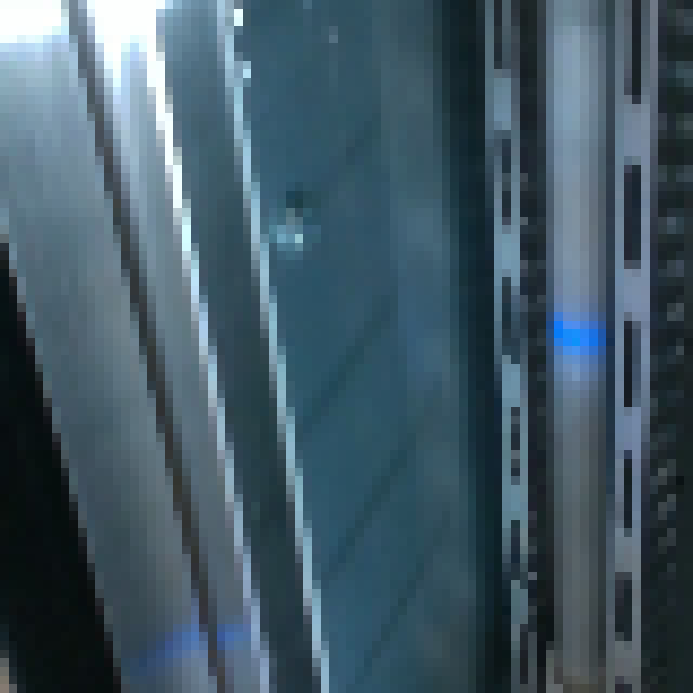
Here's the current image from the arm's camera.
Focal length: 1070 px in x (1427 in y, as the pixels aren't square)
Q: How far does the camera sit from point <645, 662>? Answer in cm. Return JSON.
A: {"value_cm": 23}
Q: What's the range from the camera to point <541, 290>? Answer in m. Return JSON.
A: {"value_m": 0.22}
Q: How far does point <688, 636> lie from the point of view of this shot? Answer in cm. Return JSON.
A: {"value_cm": 25}
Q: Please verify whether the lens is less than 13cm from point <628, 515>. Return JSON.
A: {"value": false}
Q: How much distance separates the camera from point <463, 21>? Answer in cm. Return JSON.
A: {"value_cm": 20}
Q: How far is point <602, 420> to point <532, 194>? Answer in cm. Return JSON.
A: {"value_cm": 4}
